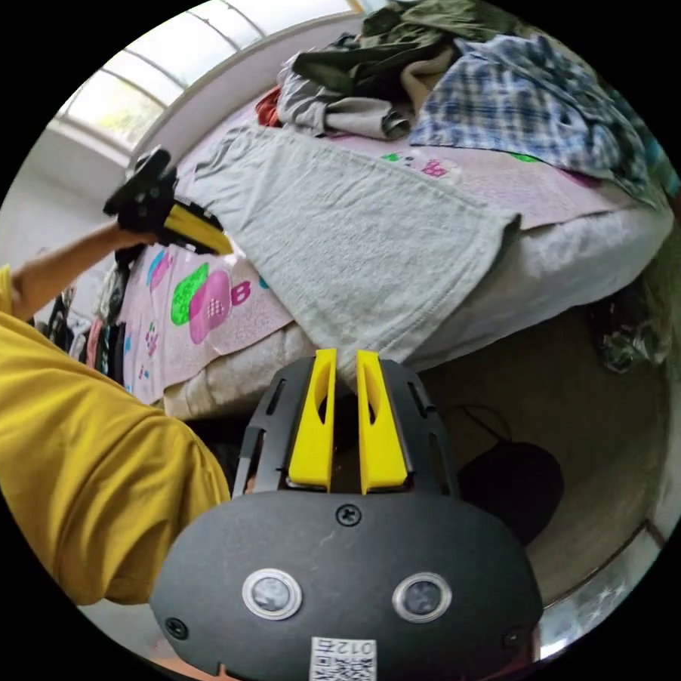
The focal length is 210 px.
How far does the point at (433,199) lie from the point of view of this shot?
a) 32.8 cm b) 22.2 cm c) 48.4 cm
b) 22.2 cm

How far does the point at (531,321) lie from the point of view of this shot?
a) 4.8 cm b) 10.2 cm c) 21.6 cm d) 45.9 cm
c) 21.6 cm

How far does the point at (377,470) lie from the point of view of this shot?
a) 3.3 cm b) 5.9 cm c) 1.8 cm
b) 5.9 cm

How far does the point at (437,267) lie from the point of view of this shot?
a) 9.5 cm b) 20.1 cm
b) 20.1 cm

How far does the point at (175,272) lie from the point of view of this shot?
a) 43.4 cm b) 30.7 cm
a) 43.4 cm

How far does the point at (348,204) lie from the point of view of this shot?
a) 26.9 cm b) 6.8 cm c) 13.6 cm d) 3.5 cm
a) 26.9 cm

